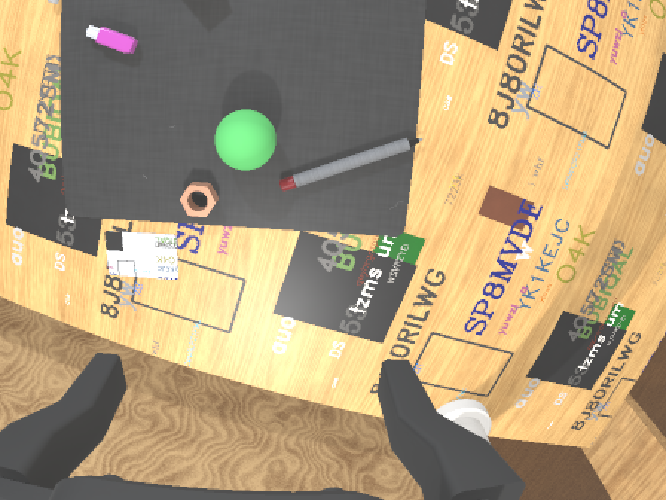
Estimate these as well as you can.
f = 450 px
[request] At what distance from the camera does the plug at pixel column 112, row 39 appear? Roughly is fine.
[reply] I'd estimate 36 centimeters.
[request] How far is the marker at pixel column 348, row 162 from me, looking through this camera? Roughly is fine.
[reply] About 43 centimeters.
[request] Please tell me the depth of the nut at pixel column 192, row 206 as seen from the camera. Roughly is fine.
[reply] It's about 44 centimeters away.
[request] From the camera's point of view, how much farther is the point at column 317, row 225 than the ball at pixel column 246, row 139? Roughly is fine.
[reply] My estimate is 9 centimeters.
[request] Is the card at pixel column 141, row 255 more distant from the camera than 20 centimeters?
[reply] Yes.
